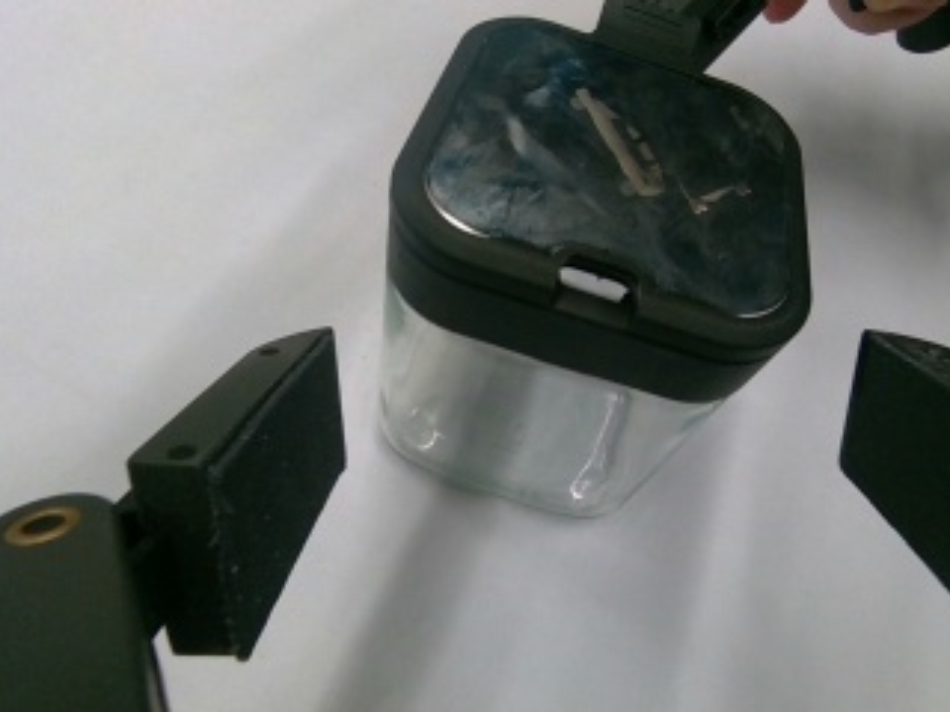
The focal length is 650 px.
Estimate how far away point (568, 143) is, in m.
0.116
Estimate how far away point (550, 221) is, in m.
0.104
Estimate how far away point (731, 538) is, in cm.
17.5
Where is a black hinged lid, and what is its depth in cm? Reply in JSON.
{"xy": [601, 247], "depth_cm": 10.3}
